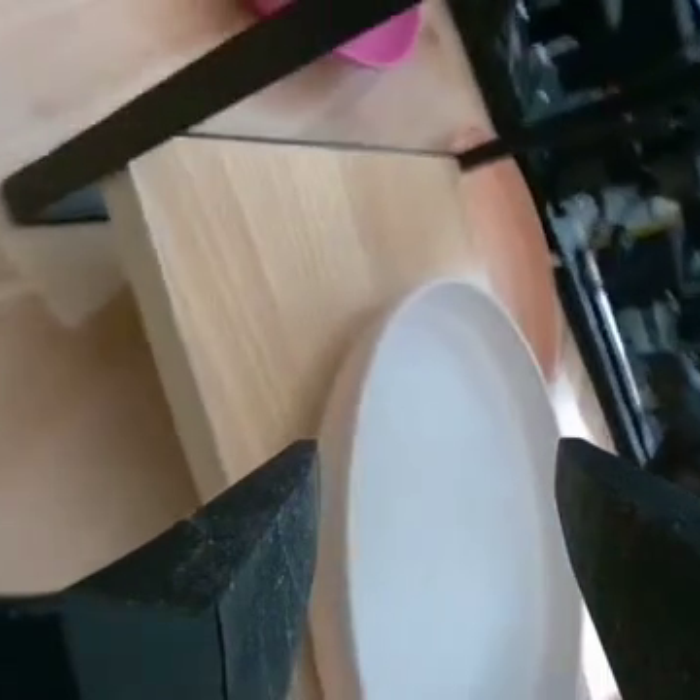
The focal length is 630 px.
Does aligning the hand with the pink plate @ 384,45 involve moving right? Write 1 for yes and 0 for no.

0

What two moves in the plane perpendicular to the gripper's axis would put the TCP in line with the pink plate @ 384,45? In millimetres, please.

13 mm to the left, 90 mm up

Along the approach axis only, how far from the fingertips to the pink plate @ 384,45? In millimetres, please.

250 mm

